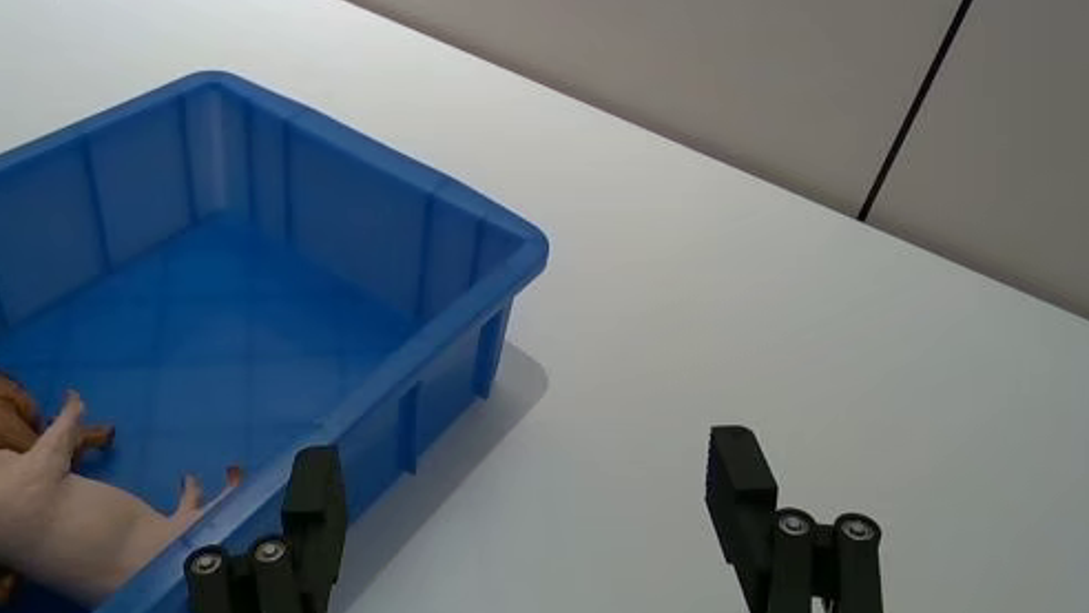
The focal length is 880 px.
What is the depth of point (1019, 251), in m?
0.453
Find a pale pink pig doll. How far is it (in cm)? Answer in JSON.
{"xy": [14, 510], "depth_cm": 23.0}
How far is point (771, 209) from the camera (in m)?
0.479
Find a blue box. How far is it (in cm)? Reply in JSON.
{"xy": [251, 284], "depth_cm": 37.3}
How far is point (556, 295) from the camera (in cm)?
40.0
